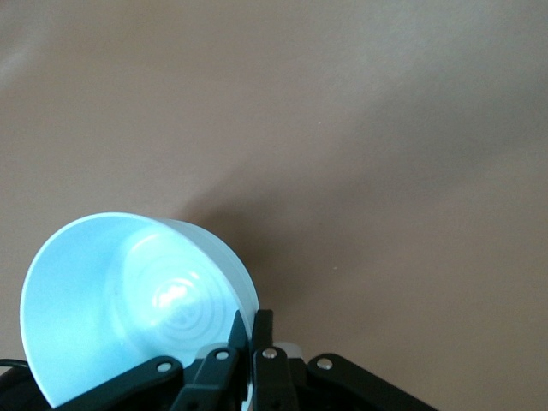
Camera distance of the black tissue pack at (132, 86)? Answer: No black tissue pack in view
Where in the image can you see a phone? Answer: Phone not visible
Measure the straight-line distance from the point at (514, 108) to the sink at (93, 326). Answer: No sink in view
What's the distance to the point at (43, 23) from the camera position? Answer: About 39.0 cm
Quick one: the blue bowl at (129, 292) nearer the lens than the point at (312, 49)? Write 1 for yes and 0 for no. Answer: 1
